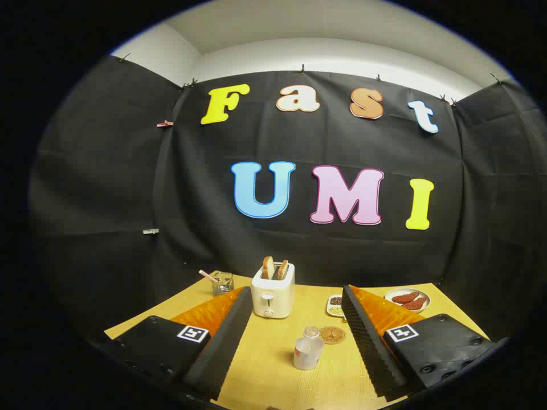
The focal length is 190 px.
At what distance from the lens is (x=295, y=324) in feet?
1.554

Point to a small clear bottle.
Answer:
[309, 348]

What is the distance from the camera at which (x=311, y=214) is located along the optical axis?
33.56 inches

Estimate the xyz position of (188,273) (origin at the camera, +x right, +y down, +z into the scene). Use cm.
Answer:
(-52.3, 45.0, 96.3)

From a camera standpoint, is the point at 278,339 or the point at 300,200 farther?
the point at 300,200

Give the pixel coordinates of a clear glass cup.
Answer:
(222,282)

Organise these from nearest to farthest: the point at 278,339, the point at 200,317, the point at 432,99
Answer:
1. the point at 200,317
2. the point at 278,339
3. the point at 432,99

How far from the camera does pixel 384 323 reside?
69 mm

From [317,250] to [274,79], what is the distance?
1171 millimetres

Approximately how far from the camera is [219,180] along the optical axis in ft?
3.082

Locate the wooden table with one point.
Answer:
[268, 369]

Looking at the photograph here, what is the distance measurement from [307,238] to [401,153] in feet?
2.347

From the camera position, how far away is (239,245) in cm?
91.4

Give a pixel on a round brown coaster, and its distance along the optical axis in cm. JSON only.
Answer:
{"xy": [333, 335], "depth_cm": 39.5}

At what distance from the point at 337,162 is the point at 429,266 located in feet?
2.882

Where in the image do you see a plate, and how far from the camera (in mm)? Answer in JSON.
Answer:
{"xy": [408, 300], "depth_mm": 484}

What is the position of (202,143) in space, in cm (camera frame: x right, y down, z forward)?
(-41.4, -39.8, 96.2)

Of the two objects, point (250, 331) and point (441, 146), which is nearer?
point (250, 331)

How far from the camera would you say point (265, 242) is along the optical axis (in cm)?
89.3

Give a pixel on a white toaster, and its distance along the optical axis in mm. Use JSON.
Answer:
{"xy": [272, 294], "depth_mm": 495}

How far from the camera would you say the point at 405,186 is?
775 millimetres

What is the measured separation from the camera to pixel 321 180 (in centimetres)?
84.6

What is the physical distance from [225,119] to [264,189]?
0.539m
